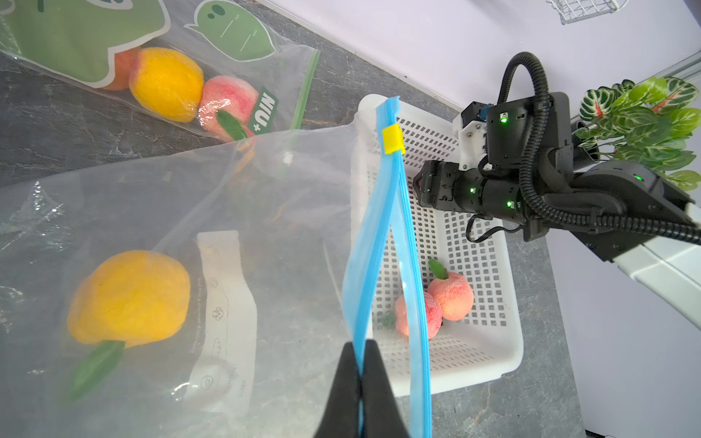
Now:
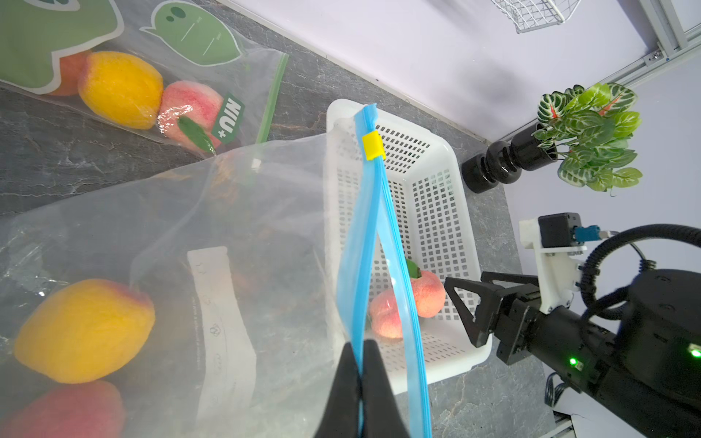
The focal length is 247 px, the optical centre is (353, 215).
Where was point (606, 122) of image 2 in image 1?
[660, 120]
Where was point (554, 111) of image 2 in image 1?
[599, 108]
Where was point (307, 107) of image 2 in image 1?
[337, 103]
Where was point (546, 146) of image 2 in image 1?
[588, 146]
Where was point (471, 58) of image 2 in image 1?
[506, 53]
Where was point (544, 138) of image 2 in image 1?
[586, 137]
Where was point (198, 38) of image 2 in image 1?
[236, 34]
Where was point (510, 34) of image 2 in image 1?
[553, 26]
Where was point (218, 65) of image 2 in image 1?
[254, 60]
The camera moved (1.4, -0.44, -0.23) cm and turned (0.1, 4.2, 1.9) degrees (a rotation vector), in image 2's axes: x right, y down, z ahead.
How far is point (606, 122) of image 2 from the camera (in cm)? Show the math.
Same point in image 1: (660, 120)
Lens distortion: small
Corrected for the turn = (660, 120) rotated by (-0.1, -4.2, -1.9) degrees = (615, 119)
Parallax in x = 615 - 606 = 9 px, too small to triangulate
Depth by eye: about 42.0 cm
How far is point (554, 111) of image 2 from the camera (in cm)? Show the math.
Same point in image 1: (599, 108)
Lens distortion: small
Corrected for the turn = (599, 108) rotated by (-0.1, -4.2, -1.9) degrees = (562, 108)
Parallax in x = 562 - 554 = 8 px, too small to triangulate
Depth by eye: about 45.0 cm
